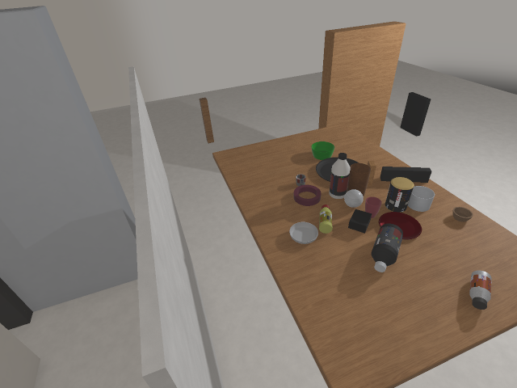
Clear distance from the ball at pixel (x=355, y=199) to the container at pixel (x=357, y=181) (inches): 0.4 inches
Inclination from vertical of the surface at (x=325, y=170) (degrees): 88°
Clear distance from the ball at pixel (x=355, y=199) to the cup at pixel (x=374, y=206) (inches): 0.7 inches
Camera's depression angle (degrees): 37°
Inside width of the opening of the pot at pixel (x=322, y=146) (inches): 4.1 inches
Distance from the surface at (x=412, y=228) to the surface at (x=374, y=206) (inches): 5.7 inches
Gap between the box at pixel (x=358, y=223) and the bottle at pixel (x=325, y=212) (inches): 2.2 inches
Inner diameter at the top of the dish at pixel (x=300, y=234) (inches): 3.6 inches
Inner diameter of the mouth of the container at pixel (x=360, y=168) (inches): 2.8 inches
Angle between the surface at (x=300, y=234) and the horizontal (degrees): 0°
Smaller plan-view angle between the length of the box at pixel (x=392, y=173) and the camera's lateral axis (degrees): 9°
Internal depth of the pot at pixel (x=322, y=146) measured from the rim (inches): 1.7 inches
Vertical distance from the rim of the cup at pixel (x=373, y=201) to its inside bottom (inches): 2.3 inches
